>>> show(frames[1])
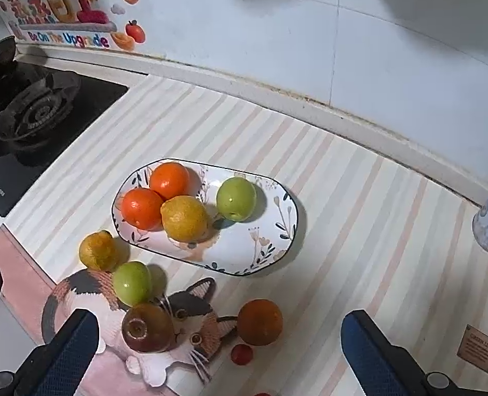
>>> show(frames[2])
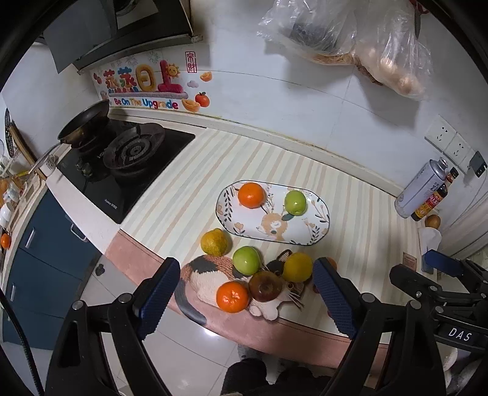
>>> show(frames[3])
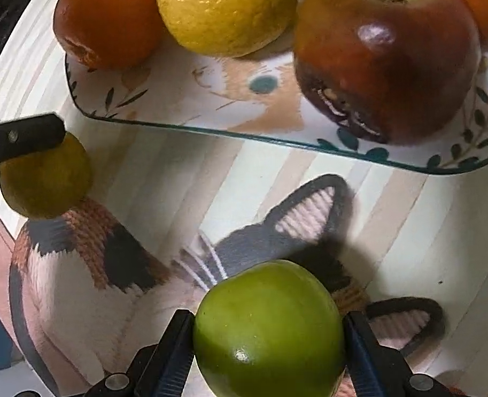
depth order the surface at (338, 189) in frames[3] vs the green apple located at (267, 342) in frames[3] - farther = surface at (338, 189) in frames[3]
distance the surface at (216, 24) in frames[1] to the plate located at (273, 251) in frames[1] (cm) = 40
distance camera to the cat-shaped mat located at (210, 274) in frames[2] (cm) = 38
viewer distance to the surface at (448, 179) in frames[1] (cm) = 46
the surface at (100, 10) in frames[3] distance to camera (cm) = 12
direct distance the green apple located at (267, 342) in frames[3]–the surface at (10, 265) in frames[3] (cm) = 24
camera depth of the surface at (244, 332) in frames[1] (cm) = 34
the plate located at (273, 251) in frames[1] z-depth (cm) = 42
